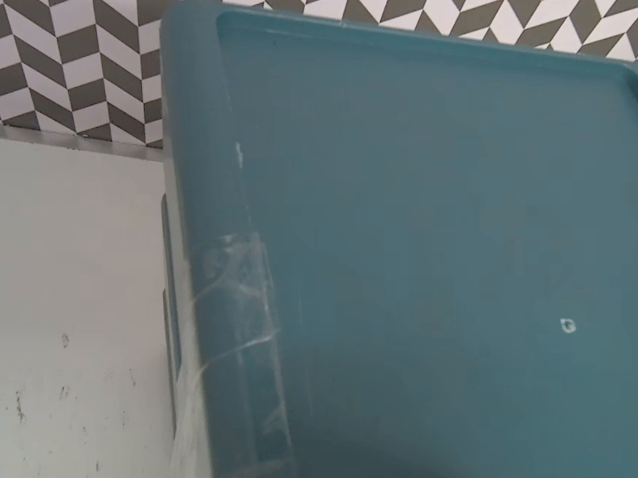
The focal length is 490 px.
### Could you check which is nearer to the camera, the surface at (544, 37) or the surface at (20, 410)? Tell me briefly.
The surface at (20, 410) is in front.

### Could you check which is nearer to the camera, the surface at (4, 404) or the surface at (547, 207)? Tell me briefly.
The surface at (547, 207) is in front.

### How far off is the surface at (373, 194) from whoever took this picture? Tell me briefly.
Estimated at 5.4 inches.

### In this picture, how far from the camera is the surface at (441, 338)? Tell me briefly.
Approximately 4.8 inches.

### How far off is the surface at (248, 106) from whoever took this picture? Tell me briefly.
The surface at (248, 106) sits about 5.3 inches away.

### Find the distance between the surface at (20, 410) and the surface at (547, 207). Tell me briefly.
It's about 11.5 inches.

